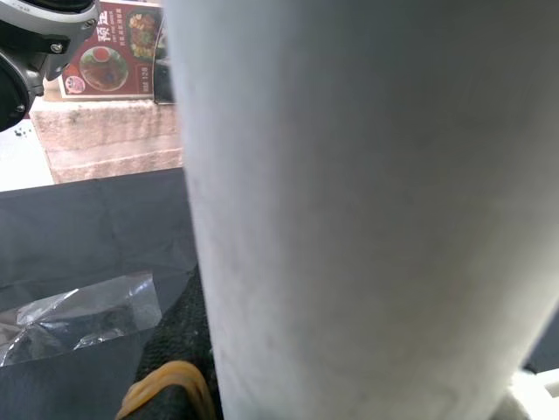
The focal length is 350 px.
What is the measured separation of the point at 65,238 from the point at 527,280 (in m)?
0.388

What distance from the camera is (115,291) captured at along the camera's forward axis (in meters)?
0.294

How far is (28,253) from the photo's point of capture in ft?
1.072

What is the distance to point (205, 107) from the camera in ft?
0.155

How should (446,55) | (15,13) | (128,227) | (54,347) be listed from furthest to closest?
(128,227) → (54,347) → (15,13) → (446,55)

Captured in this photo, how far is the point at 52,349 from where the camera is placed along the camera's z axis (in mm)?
246

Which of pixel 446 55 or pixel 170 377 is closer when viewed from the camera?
pixel 446 55

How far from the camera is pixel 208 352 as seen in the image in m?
0.068

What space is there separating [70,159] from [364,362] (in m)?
0.759

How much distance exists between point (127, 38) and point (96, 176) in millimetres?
271

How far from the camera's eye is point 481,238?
45mm

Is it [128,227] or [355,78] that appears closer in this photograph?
[355,78]

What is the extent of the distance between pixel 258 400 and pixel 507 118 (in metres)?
0.057

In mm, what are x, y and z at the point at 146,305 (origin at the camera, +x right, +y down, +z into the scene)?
(-107, 78, 284)

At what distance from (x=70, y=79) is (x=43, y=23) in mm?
526

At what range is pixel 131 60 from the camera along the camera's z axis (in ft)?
2.167

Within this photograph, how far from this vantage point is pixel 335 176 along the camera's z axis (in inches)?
1.69

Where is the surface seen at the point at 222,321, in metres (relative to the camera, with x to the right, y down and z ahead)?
(-0.010, 0.020, 0.061)

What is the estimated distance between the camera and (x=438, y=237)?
0.044 metres

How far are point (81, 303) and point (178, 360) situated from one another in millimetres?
262

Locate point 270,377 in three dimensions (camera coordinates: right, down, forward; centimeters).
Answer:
(-0.1, 2.8, 5.8)

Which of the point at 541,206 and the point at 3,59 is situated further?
the point at 3,59

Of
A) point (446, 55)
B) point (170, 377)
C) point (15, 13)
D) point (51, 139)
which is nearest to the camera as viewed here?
point (446, 55)
